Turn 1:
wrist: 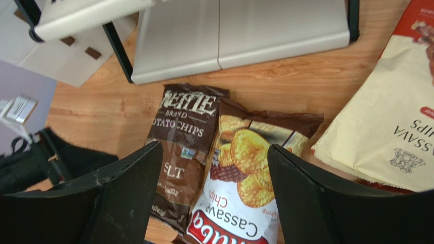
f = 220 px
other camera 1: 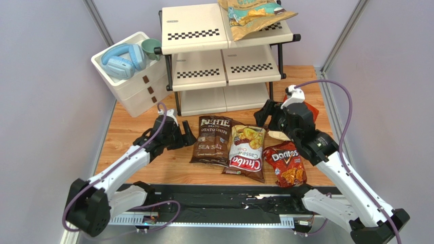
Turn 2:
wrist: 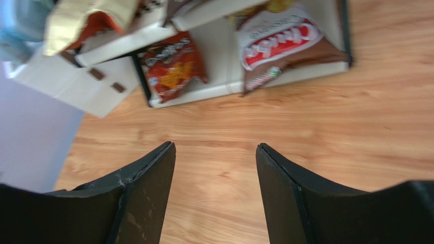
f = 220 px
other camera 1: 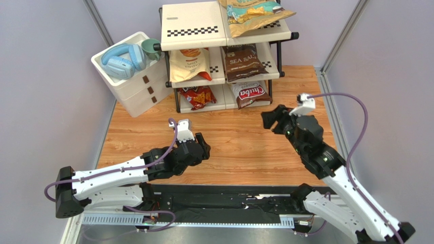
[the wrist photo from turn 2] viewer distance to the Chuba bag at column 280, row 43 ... 36.5 cm
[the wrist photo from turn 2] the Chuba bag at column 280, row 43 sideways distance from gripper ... Right: 11.2 cm
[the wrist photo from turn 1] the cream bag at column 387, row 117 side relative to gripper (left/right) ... Right
